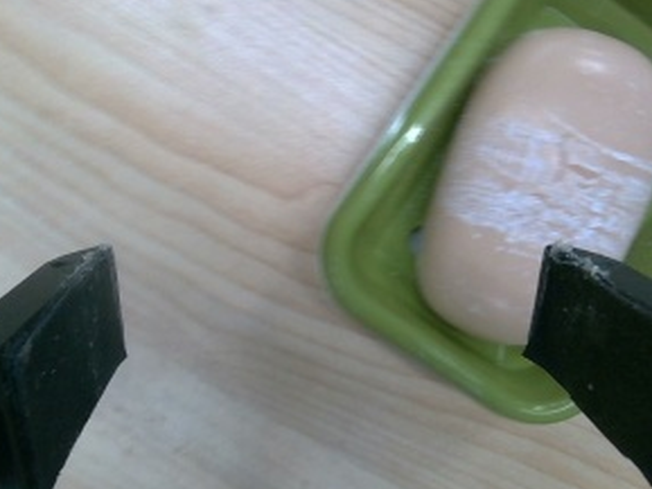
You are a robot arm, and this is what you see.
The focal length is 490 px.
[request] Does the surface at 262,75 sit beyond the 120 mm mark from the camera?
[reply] Yes
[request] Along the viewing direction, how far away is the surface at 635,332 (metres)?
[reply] Estimated at 0.07 m.
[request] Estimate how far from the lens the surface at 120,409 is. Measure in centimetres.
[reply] Somewhere near 17 cm.
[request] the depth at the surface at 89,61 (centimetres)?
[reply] That's 16 cm.
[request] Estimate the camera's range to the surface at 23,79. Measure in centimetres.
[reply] About 16 cm.
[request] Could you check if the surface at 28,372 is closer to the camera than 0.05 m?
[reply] No
